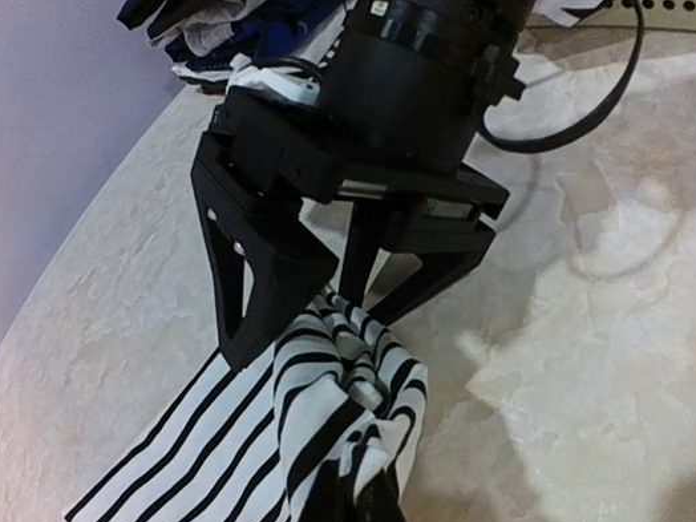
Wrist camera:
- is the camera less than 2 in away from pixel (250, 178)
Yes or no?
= No
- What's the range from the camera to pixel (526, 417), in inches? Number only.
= 6.5
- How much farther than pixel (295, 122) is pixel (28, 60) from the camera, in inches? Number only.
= 10.8
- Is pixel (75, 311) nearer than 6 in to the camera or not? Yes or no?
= No
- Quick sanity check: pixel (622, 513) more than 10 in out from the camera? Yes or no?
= No
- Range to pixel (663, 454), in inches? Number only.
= 5.1
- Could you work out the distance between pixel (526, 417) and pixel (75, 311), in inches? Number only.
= 15.2
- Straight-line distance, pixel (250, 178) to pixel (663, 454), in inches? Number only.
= 7.0
